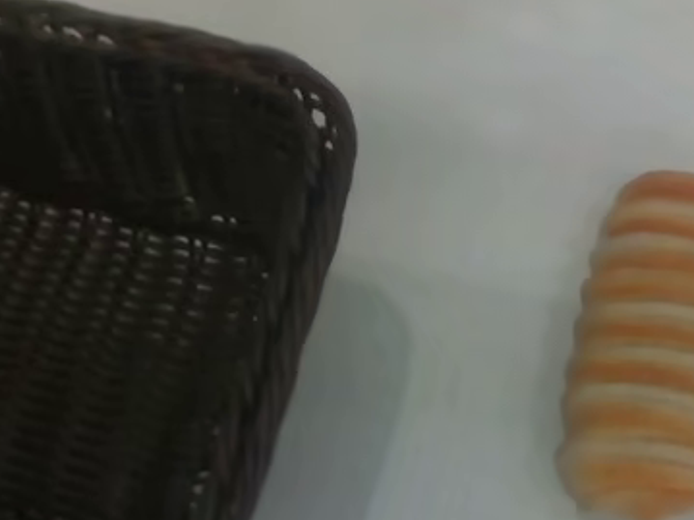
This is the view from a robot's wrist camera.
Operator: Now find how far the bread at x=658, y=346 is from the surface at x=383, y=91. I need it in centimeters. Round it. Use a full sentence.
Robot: The direct distance between the surface at x=383, y=91 and the bread at x=658, y=346 works out to 20 cm.
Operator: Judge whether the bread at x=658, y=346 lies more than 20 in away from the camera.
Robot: nope
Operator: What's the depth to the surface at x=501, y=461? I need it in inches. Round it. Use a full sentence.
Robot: In camera coordinates, the surface at x=501, y=461 has a depth of 18 in.
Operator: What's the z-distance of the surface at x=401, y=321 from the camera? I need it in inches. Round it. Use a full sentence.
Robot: Along the camera's viewing axis, the surface at x=401, y=321 is 20 in out.
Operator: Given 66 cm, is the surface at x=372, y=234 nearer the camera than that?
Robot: yep
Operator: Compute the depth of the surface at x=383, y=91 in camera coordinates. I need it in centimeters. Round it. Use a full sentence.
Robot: From the viewpoint of this photo, the surface at x=383, y=91 is 56 cm away.
